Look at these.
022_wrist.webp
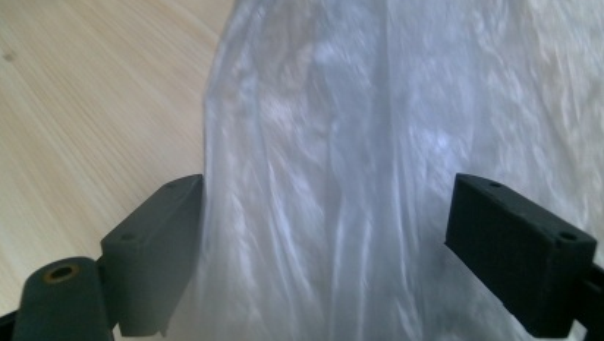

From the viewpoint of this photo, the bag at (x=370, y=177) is 128 mm away.
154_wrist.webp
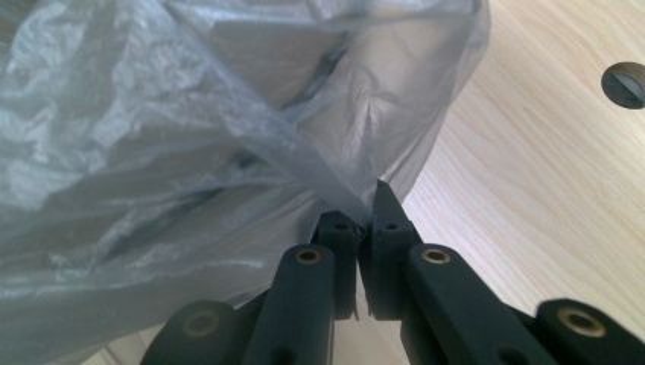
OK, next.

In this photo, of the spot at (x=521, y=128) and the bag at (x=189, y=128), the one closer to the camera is the bag at (x=189, y=128).
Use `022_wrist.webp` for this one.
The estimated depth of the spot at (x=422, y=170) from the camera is 129 mm.
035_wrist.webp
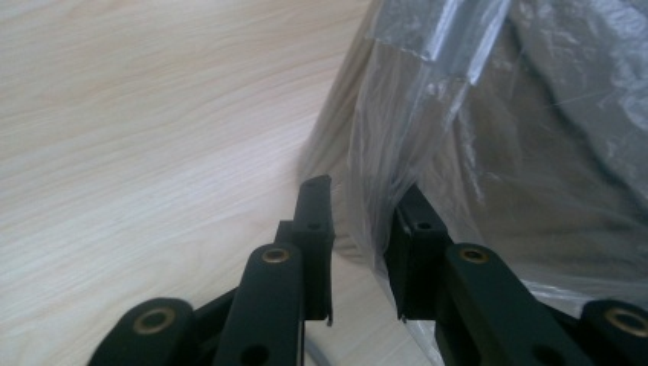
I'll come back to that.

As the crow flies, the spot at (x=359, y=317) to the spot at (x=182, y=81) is 273 mm.
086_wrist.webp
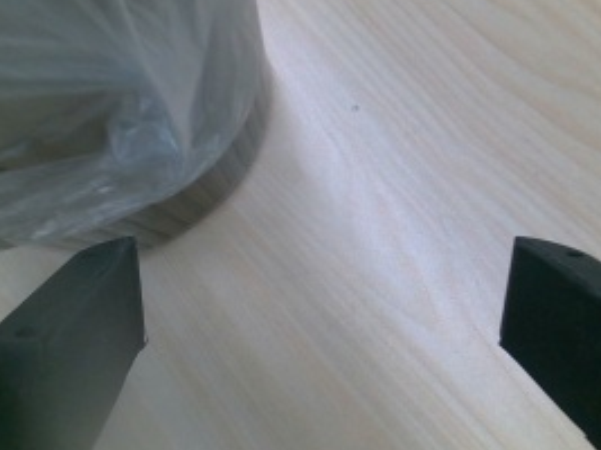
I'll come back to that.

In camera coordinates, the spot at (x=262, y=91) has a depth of 258 mm.
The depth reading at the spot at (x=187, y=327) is 235 mm.
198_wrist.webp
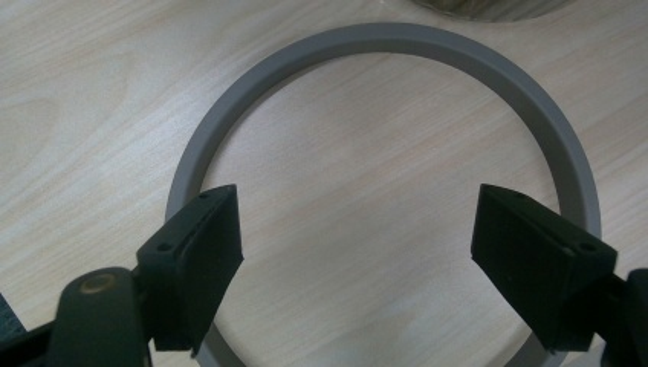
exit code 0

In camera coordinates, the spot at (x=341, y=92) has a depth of 166 mm.
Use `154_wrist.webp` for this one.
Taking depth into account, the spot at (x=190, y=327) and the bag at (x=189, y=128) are 154 mm apart.
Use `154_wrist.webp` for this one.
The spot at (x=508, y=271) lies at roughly 284 mm from the camera.
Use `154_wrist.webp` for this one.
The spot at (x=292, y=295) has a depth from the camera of 63 mm.
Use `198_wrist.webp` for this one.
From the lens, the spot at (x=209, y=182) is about 165 mm away.
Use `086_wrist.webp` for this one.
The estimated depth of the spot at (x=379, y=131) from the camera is 248 mm.
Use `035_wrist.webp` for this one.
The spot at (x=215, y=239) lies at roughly 280 mm from the camera.
